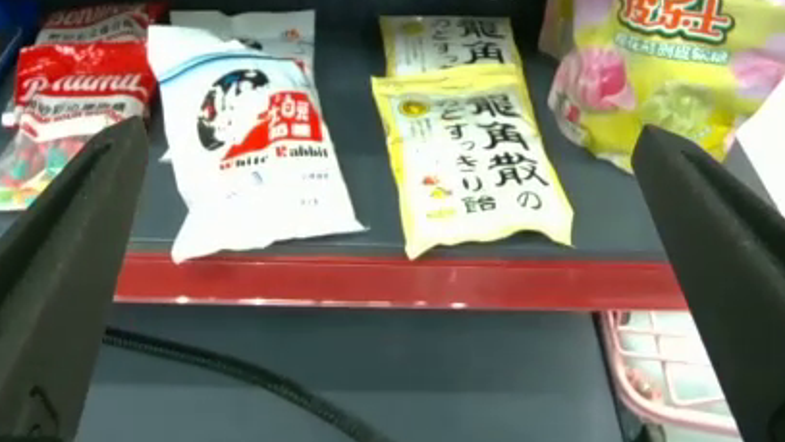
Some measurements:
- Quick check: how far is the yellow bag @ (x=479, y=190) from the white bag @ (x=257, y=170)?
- 154 mm.
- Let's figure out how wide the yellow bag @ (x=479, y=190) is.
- 112 mm.
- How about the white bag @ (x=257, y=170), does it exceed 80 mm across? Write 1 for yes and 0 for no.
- 1
